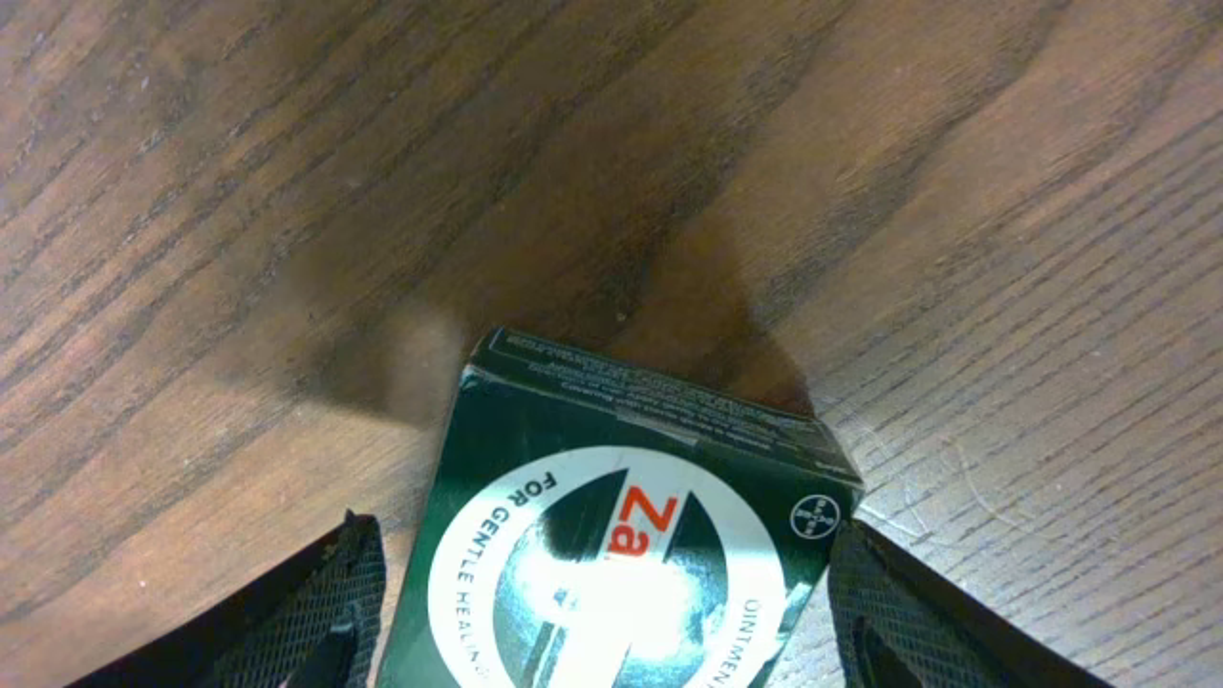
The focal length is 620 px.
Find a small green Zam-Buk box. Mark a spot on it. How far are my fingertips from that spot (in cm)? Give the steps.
Where the fingertips would meet: at (604, 569), depth ~ 9.5 cm
Small green Zam-Buk box: at (643, 499), depth ~ 9.2 cm
Ahead = object depth - fingertip depth = 9.2 - 9.5 = -0.3 cm
Right of the fingertips ~ 0.6 cm
Down from the fingertips ~ -1.1 cm
Distance = sqrt(ahead**2 + right**2 + down**2) = sqrt((-0.3)**2 + 0.6**2 + (-1.1)**2) = 1.3 cm
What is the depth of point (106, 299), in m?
0.115
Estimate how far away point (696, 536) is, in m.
0.093
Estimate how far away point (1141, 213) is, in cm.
10.4
